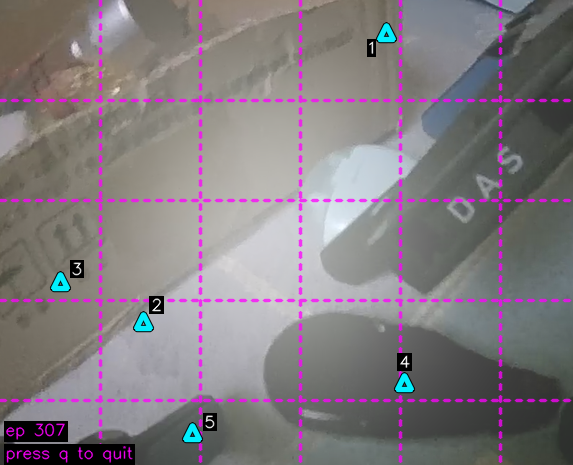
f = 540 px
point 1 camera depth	21.2 cm
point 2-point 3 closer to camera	point 3
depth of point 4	13.9 cm
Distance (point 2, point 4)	9.6 cm
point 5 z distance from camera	12.5 cm
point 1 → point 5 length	17.1 cm
